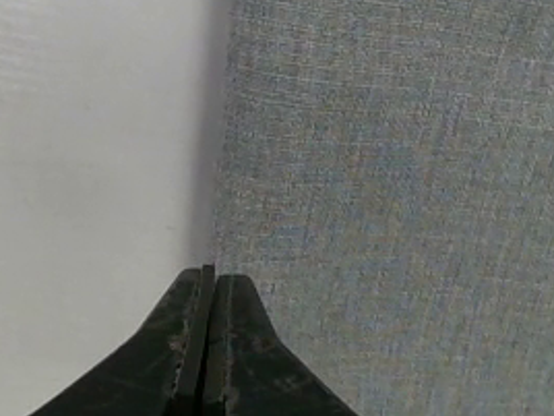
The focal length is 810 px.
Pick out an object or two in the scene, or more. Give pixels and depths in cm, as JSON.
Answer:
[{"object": "cloth", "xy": [550, 106], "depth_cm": 21.7}]

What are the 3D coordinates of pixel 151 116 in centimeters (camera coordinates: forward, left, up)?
(19.8, 3.1, 2.2)

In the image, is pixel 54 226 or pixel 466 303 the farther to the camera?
pixel 466 303

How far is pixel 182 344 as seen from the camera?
0.346 feet

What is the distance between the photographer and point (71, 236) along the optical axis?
8.09 inches

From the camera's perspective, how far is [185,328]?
0.111m

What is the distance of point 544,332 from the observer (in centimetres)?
24.2

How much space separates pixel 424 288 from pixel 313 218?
0.132 ft

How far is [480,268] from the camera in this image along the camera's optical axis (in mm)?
230

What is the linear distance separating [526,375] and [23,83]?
0.167m

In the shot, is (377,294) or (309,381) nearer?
(309,381)

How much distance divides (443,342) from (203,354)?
0.487 ft

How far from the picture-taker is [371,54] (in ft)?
0.667

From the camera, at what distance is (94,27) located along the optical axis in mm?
188

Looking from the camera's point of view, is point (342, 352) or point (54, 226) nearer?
point (54, 226)

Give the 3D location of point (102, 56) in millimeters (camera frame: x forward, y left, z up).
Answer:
(191, 42, 36)

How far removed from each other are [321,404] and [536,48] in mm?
152

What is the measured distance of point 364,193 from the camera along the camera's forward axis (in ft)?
0.708
